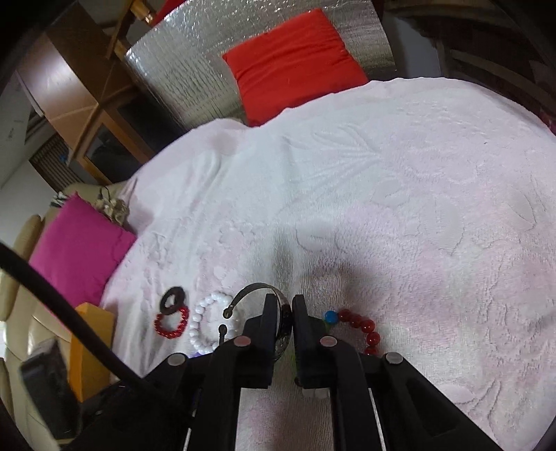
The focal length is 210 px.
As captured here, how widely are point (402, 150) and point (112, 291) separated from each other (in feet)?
1.998

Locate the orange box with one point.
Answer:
(100, 325)

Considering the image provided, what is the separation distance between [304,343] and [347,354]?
0.057 feet

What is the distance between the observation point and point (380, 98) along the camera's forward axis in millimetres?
302

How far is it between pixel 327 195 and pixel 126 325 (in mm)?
361

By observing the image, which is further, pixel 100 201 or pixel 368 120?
pixel 100 201

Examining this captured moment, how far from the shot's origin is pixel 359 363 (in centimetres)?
6.3

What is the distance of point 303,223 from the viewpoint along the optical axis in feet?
0.658

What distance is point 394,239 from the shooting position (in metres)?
0.152

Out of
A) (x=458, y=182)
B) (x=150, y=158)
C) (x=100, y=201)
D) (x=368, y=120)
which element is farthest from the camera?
(x=150, y=158)

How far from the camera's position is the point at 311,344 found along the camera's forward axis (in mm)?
77

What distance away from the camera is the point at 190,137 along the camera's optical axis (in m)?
0.509

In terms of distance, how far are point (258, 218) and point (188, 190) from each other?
0.265 meters

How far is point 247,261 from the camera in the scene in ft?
0.684

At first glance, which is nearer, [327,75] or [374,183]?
[374,183]

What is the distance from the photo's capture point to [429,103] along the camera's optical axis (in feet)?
0.754

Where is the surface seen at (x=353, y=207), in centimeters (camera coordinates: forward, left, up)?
(18.5, -6.6, 3.2)

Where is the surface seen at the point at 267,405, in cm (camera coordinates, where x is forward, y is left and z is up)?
(12.5, 1.0, -12.0)
